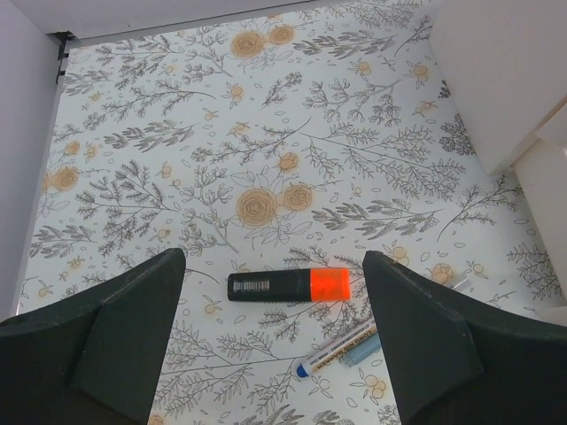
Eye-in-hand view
**In the real world, how long is the orange-capped marker @ (304, 283)? Give it in cm.**
10.4

**What would you say the width of the orange-capped marker @ (304, 283) is? Give it in cm.**
2.6

**To pick up the orange cap @ (330, 282), how wide is it across? Give it in cm.**
3.2

**What's the straight distance from the orange-capped marker @ (304, 283) over to the orange cap @ (330, 282)? Give it in cm.**
2.1

**What's the camera's distance to the orange cap @ (330, 282)? Give it in cm.**
28.7

